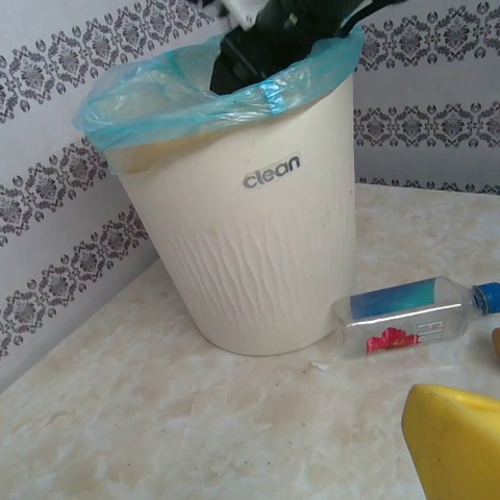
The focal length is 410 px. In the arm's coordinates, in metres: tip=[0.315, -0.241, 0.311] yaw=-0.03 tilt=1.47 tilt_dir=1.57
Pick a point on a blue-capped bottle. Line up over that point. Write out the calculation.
Blue-capped bottle: pixel (411, 313)
Going straight down, the gripper lands: below the image
Offset right in the image ≈ 0.145 m
Offset up in the image ≈ 0.244 m
Image right, in the arm's axes = (cos(yaw), sin(yaw)) = (cos(-0.03), sin(-0.03)) = (1.000, -0.030)
Image up, in the arm's axes = (-sin(yaw), cos(yaw)) = (0.030, 1.000)
Move = offset right * image right + offset up * image up = 0.145 * (1.000, -0.030) + 0.244 * (0.030, 1.000) = (0.152, 0.240) m
Goal = tip + move = (0.315, -0.241) + (0.152, 0.240) = (0.467, -0.001) m
Length of the move = sqrt(0.152^2 + 0.240^2) = 0.284 m
Already lined up (within 0.02 m)? 0.284 >= 0.02, so no
